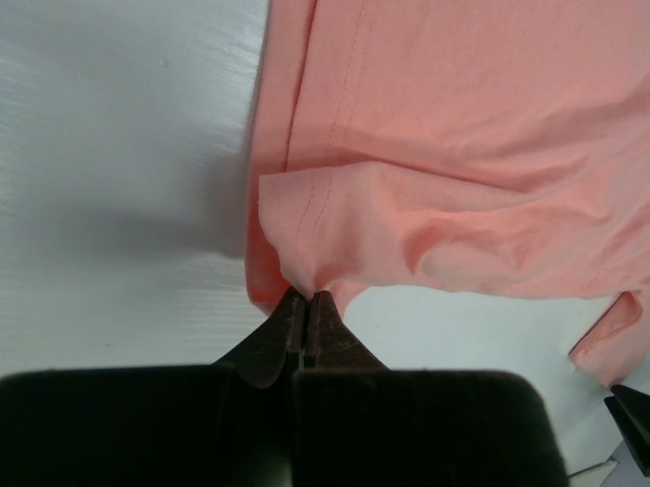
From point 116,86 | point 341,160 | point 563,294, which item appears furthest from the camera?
point 563,294

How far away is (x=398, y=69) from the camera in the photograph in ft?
0.511

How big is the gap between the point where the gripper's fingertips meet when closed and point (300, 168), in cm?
4.9

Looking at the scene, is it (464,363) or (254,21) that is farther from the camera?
(464,363)

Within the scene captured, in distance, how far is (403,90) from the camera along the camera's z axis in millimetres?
161

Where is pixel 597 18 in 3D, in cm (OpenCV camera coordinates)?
(12.8, -11.0, 18.7)

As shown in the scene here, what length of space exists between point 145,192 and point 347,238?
7.9 cm

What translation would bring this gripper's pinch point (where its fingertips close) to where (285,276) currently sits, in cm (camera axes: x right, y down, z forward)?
(-1.0, -0.6, -0.2)

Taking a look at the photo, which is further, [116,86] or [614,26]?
[614,26]

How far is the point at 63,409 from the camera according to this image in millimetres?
32

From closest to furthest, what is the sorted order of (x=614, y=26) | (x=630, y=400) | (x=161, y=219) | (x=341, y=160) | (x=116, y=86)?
(x=116, y=86) < (x=161, y=219) < (x=341, y=160) < (x=614, y=26) < (x=630, y=400)

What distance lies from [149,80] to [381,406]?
0.406 feet

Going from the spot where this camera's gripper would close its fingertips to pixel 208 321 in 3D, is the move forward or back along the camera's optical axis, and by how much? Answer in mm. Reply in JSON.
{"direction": "forward", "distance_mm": 21}

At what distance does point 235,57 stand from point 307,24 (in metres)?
0.027

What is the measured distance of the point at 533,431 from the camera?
31 millimetres

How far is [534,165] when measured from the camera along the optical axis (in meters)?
0.209

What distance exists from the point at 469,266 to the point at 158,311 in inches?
6.13

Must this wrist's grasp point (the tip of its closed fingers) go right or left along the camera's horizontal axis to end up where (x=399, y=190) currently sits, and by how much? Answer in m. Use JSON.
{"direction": "right", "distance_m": 0.037}

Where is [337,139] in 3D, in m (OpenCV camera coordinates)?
(0.004, -0.044, 0.158)

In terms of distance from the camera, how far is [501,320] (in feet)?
0.947

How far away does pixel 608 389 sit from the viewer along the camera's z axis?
481mm

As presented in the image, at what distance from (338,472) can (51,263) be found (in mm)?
139

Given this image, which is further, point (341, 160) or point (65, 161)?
point (341, 160)

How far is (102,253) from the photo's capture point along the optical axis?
0.137 meters

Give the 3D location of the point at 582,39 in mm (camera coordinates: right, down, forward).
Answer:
(123, -101, 189)

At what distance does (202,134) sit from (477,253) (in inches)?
5.97

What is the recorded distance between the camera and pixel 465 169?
0.192 metres
